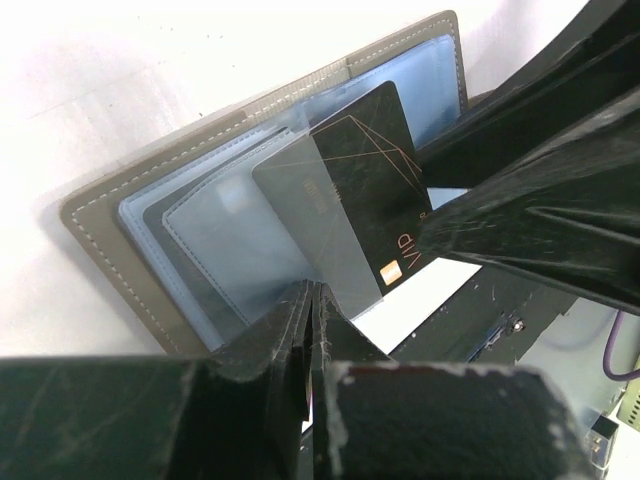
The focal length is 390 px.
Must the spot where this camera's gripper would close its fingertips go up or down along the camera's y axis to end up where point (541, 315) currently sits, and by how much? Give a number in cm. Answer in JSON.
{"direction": "down", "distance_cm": 4.4}

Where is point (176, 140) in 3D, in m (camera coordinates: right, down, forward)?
(-0.043, -0.030, 0.114)

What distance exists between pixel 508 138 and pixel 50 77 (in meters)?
0.14

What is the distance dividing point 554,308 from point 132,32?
36.3cm

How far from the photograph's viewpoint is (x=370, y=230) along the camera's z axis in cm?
15.3

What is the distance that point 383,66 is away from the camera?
14.5 centimetres

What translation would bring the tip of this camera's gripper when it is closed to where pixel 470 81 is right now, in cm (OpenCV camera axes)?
(7.3, -9.2, 3.1)

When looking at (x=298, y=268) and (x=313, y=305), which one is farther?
(x=298, y=268)

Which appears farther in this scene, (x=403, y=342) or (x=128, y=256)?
(x=403, y=342)

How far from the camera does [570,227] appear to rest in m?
0.12

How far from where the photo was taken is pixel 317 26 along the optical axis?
0.13m

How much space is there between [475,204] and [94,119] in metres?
0.11

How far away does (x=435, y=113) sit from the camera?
0.16 metres

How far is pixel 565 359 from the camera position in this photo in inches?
16.09

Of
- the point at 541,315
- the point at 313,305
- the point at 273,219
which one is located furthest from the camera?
the point at 541,315

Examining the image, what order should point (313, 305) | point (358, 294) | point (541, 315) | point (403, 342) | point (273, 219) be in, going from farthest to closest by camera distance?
point (541, 315) → point (403, 342) → point (358, 294) → point (273, 219) → point (313, 305)

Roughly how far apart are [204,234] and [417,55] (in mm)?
105

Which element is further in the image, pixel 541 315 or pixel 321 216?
pixel 541 315

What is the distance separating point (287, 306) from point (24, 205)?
0.07 meters

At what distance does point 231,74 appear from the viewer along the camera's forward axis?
117 mm

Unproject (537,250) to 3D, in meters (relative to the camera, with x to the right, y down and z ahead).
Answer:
(0.072, 0.002, 0.132)

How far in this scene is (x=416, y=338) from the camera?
8.96 inches

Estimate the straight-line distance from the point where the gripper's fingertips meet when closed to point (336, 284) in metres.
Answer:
0.01

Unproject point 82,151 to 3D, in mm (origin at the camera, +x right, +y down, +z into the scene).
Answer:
(-63, -24, 101)

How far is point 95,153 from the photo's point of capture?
103 mm

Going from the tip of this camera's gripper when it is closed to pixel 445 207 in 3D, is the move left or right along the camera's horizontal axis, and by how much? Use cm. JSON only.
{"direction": "right", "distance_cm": 4.4}

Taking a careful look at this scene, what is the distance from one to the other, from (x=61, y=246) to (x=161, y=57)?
2.29 inches
